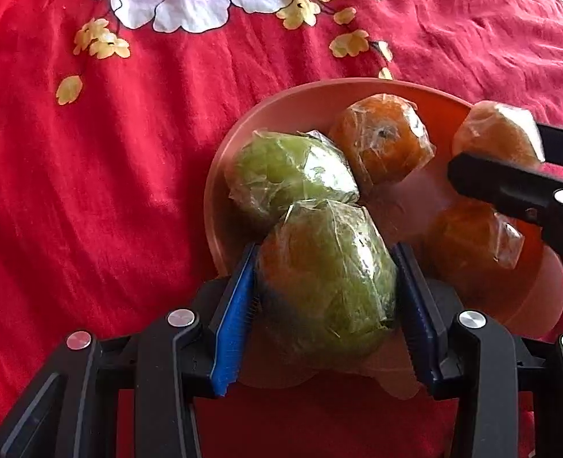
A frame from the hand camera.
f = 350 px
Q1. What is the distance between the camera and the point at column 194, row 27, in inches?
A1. The point at column 194, row 27 sits about 6.8 in away.

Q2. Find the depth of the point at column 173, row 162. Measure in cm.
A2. It's about 14.3 cm away.

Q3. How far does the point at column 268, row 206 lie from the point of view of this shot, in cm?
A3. Around 12.4 cm.

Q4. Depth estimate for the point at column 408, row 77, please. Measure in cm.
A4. The depth is 18.7 cm.

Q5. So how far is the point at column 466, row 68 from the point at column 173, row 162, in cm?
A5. Estimated: 19.0 cm.

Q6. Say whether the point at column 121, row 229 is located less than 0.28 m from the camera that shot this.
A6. yep

